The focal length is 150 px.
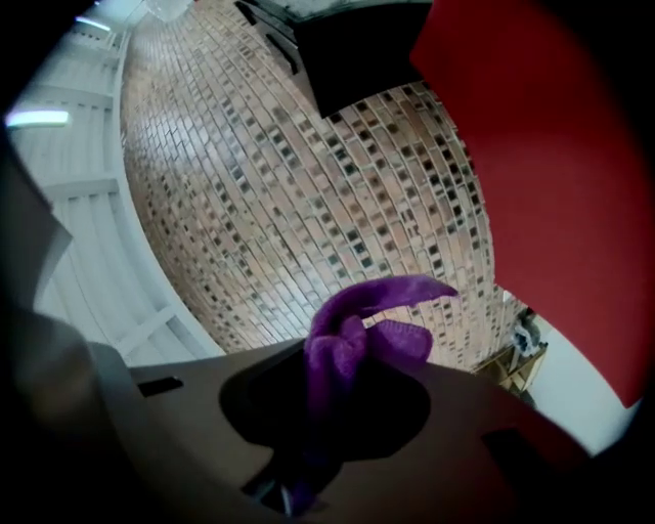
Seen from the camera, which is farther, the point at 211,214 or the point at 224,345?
the point at 224,345

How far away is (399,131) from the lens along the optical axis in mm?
483

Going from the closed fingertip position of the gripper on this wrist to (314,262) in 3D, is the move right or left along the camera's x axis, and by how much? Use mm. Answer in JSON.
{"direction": "left", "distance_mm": 42}

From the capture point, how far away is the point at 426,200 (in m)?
0.559

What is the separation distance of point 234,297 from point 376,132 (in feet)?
3.582

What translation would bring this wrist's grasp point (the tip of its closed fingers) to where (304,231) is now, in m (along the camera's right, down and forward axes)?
(-0.084, -0.173, 0.553)

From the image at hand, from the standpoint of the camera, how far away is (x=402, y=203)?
577 mm

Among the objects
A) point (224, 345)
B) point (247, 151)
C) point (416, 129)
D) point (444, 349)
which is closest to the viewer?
point (416, 129)

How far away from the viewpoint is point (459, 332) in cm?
75.2

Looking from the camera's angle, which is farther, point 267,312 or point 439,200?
point 267,312

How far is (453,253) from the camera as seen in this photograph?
61.3 centimetres

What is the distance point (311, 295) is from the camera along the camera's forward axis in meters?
0.759

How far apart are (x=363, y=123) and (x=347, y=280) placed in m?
0.687

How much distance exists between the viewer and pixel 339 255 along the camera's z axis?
2.220ft

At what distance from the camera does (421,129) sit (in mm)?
465

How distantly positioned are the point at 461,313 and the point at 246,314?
129.8cm

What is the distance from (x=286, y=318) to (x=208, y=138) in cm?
106.4

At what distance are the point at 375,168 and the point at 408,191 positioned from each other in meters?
0.169

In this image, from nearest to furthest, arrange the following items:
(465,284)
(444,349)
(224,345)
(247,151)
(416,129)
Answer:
(416,129) < (247,151) < (465,284) < (444,349) < (224,345)

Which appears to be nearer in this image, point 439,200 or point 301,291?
point 439,200

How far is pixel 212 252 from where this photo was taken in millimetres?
745

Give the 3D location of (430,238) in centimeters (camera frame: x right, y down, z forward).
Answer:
(46.8, -9.1, 60.7)

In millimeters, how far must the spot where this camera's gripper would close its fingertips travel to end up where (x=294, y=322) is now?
807

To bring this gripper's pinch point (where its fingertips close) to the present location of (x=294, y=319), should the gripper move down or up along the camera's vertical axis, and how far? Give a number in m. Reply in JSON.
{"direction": "down", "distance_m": 0.288}

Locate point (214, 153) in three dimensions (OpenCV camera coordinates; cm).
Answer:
(-55.0, -52.7, 57.4)

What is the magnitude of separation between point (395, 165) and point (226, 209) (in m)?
0.787

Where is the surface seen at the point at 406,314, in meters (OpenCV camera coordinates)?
(0.435, 0.297, 0.742)
